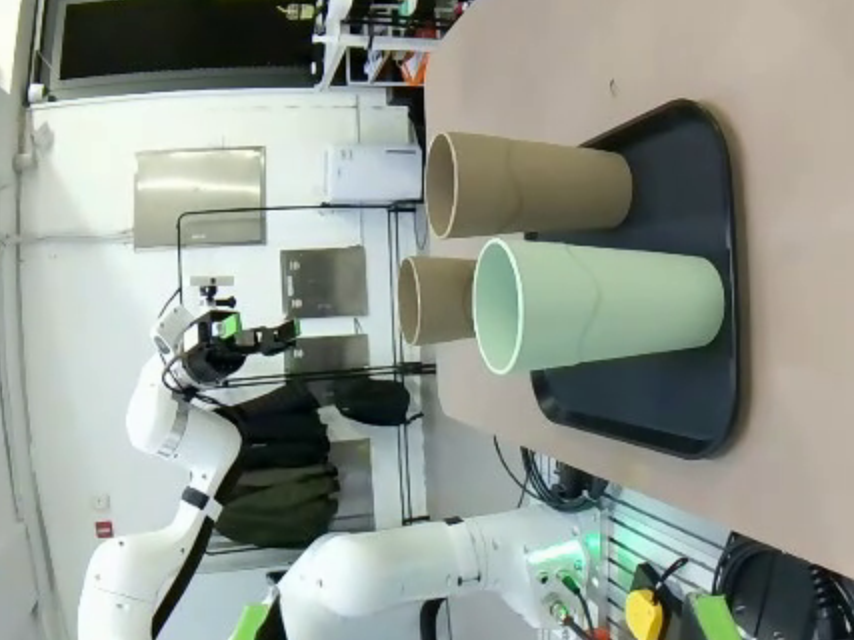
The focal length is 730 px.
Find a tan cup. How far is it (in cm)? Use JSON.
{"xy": [491, 187], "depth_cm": 51.8}
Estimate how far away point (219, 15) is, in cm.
393.4
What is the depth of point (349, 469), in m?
4.460
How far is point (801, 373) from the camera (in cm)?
41.5
